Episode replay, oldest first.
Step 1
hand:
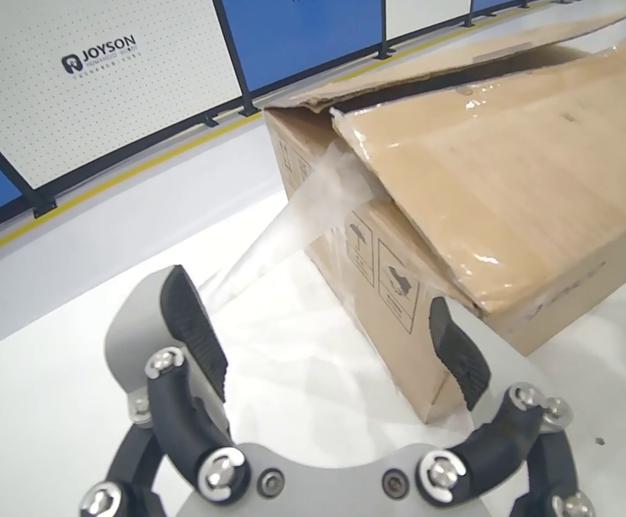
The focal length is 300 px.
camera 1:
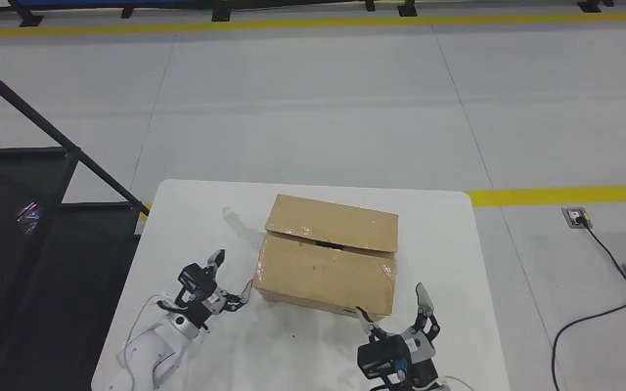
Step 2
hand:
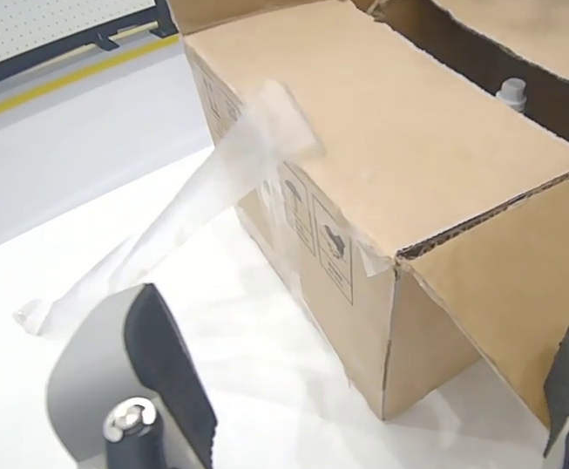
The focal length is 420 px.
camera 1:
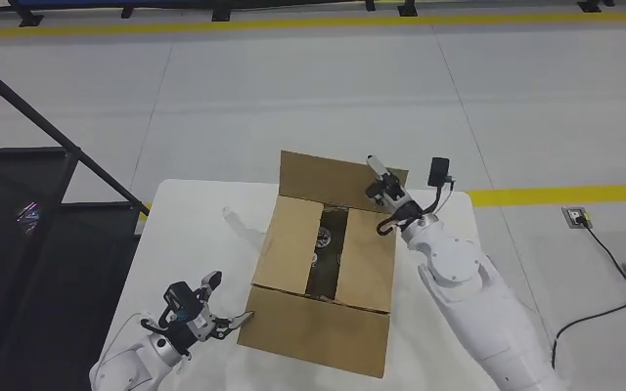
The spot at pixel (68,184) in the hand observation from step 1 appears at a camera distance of 1.9 m.
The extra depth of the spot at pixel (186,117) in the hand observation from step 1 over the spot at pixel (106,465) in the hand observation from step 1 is 1.8 m.
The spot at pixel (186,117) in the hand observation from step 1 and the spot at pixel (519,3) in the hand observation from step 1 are 4.1 m apart.
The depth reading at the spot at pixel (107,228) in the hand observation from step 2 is 0.4 m.
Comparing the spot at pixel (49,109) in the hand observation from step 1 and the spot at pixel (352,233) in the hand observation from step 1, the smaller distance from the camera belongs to the spot at pixel (352,233) in the hand observation from step 1.
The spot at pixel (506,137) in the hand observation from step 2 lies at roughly 0.2 m from the camera.
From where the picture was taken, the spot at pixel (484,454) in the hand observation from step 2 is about 0.2 m away.
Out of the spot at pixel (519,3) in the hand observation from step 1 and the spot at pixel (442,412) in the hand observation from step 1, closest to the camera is the spot at pixel (442,412) in the hand observation from step 1.
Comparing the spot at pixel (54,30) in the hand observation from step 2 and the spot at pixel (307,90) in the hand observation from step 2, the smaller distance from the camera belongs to the spot at pixel (307,90) in the hand observation from step 2.
